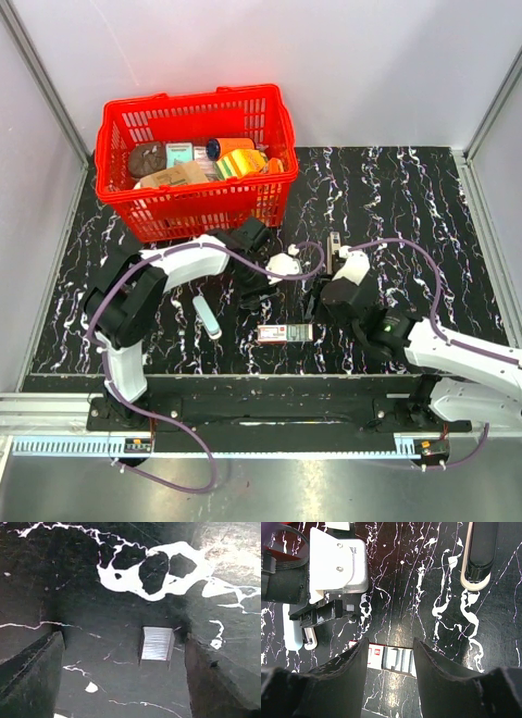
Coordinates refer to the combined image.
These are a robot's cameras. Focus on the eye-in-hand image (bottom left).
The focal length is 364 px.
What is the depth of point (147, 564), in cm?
13.6
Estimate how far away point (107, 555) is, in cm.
13.5
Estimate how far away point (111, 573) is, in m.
0.138
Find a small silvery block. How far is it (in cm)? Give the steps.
Location: (157, 645)
Opposite edges: (140, 643), (172, 647)
Size in the image = √((172 - 140)² + (647 - 643)²) = 32 px
Actual size ≈ 1.4 cm
Depth = focal length × actual size / size in the image = 364 × 1.4 / 32 = 15.9 cm
